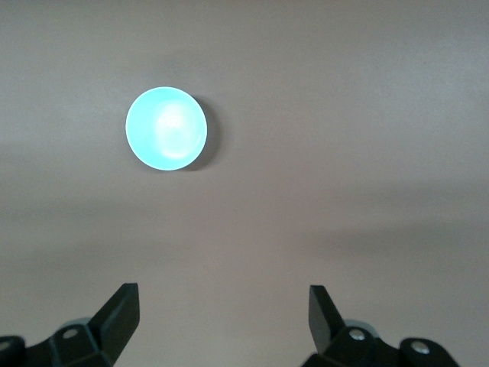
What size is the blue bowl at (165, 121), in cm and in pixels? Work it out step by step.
Actual span ~ 12.1 cm
Edge pixels: (166, 87), (166, 170)
Span in pixels = 170 - 87 = 83 px
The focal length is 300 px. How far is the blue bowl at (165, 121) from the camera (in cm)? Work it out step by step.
Distance from the camera = focal length * actual span / span in pixels = 300 * 12.1 / 83 = 43.7 cm
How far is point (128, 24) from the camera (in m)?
0.452
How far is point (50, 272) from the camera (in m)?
0.526
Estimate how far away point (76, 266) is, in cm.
52.1
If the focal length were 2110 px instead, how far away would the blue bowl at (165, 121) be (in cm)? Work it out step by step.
Distance from the camera = focal length * actual span / span in pixels = 2110 * 12.1 / 83 = 307.6 cm
